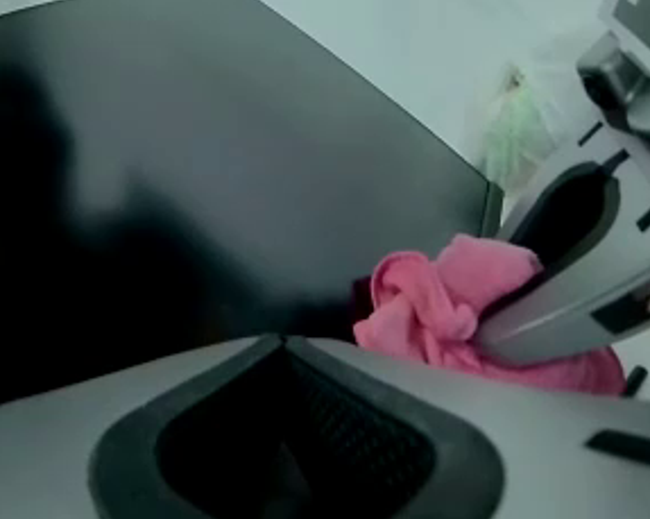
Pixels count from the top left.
which one is more distant the surface at (x=191, y=57) or the surface at (x=417, y=60)
(A) the surface at (x=417, y=60) (B) the surface at (x=191, y=57)

A

What's the depth to the surface at (x=454, y=279)?
(A) 31.0 centimeters (B) 16.2 centimeters (C) 113.9 centimeters (D) 59.4 centimeters

B

The surface at (x=103, y=107) further away than the surface at (x=229, y=107)?
(A) No (B) Yes

A

How far away does the surface at (x=46, y=37) sit from the point where this was shot?
(A) 7.5 centimeters (B) 13.4 centimeters (C) 4.2 centimeters (D) 23.9 centimeters

B

What's the camera's distance to the surface at (x=474, y=157)?
(A) 92.1 centimeters (B) 31.3 centimeters (C) 64.3 centimeters (D) 44.9 centimeters

D

Measure the straight-line distance from the surface at (x=417, y=60) to the surface at (x=229, y=107).
(A) 53.1 centimeters (B) 152.1 centimeters (C) 89.8 centimeters (D) 257.4 centimeters

A

Please estimate how far the surface at (x=454, y=279) lies from the surface at (x=191, y=57).
(A) 12.3 centimeters (B) 20.7 centimeters

B

